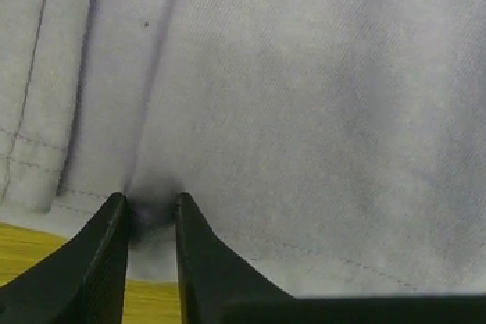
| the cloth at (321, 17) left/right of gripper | Right. |
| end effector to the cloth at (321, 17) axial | 2 centimetres. |
